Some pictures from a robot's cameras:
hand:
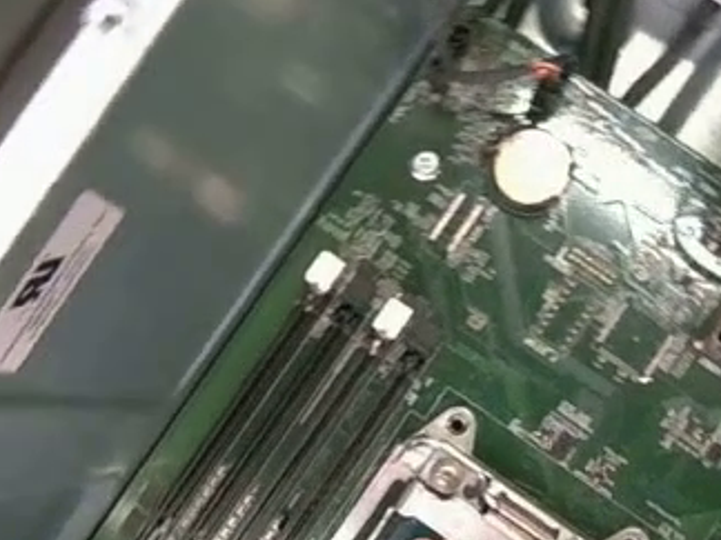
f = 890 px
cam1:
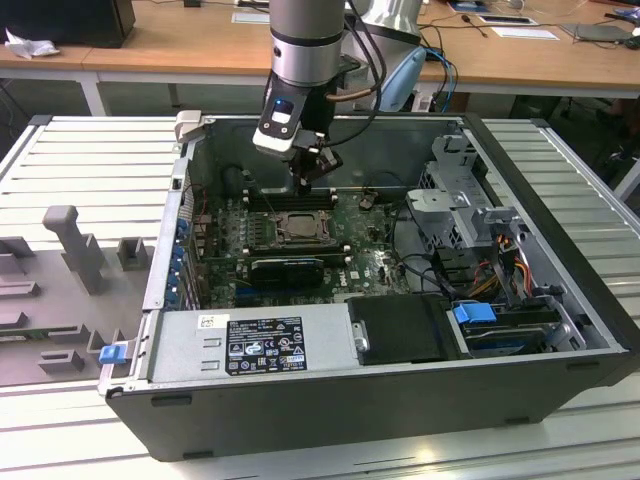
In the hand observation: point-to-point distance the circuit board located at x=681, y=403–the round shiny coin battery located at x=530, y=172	3 inches
